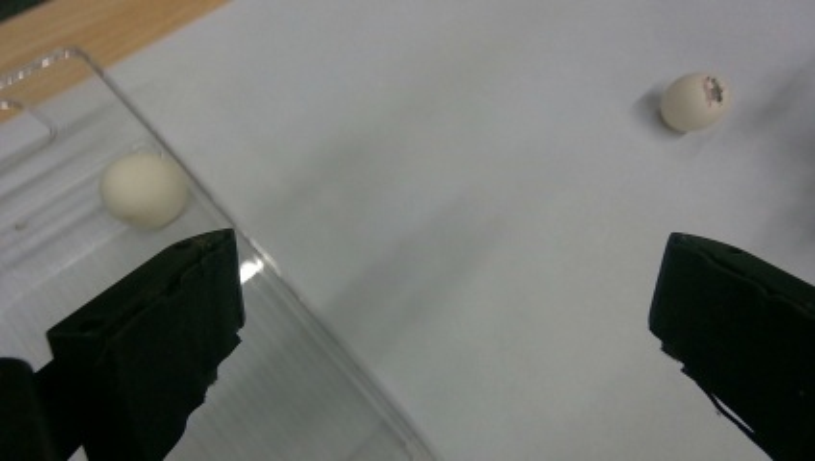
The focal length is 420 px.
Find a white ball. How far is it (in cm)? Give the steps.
Location: (143, 187)
Opposite edges: (132, 224), (155, 157)
Span in the image = √((155 - 132)² + (224 - 157)²) = 71 px
Physical span ≈ 4.0 cm
Distance = focal length · physical span / span in the image = 420 · 4.0 / 71 = 23.7 cm
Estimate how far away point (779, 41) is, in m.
0.35
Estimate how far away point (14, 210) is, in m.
0.24
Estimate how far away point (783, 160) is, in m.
0.31
